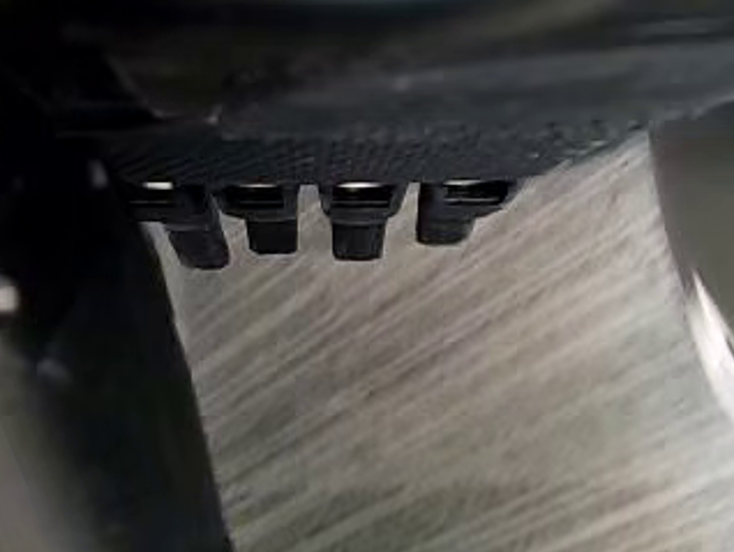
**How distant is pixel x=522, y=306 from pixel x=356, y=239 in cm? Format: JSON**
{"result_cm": 54.9}

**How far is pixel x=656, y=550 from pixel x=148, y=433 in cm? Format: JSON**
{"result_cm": 73.6}

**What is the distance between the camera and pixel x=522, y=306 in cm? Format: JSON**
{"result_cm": 65.8}

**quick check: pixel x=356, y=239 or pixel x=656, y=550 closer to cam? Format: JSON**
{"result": "pixel x=356, y=239"}

